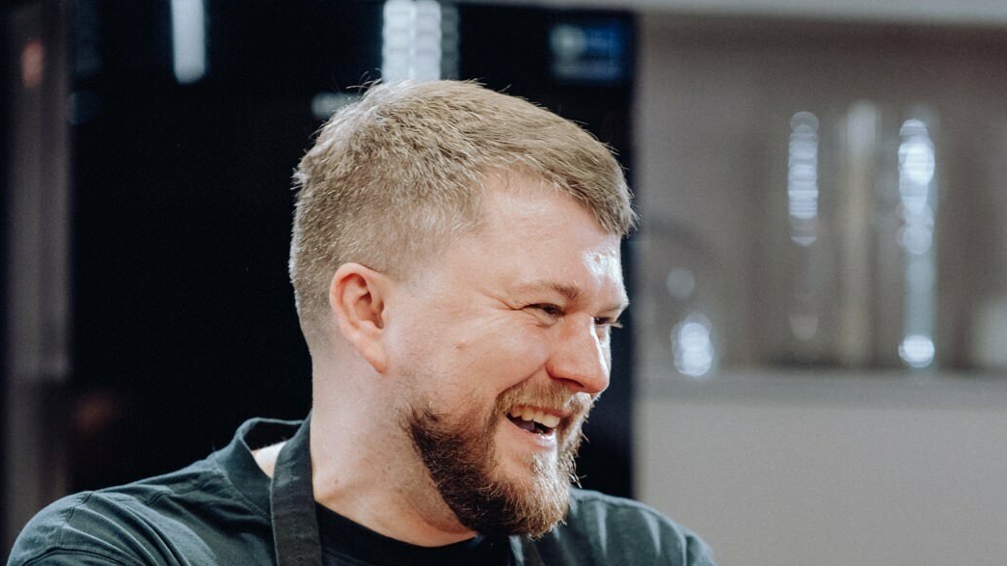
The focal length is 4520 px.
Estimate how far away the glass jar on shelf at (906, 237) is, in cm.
350.0
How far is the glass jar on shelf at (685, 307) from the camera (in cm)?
349.8
